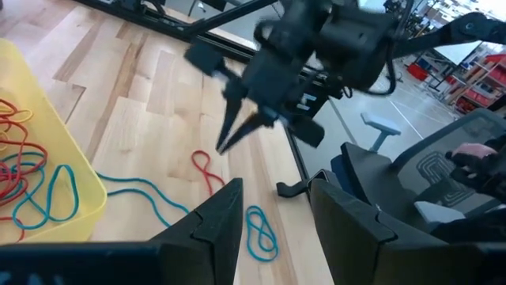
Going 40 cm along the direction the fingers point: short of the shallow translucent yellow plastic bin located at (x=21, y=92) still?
No

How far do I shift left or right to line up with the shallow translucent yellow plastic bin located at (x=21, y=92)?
28.5 cm left, more or less.

